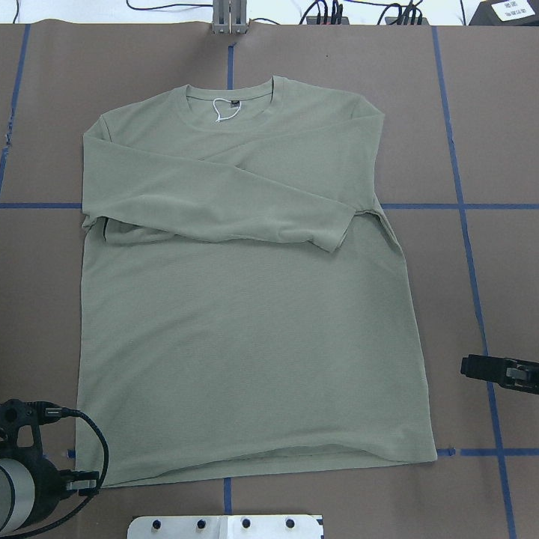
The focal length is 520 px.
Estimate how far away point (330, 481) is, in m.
0.744
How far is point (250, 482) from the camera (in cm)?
74.2
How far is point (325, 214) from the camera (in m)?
0.881
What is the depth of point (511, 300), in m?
0.847
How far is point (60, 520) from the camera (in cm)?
71.7
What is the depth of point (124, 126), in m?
0.947
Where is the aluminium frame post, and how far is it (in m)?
(229, 16), 0.990 m
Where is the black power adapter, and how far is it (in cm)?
(488, 12), 111.4 cm
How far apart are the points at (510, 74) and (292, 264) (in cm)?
58.2
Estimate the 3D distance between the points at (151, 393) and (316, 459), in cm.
26.0
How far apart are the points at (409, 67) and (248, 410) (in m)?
0.720
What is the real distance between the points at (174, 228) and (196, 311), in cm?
14.4
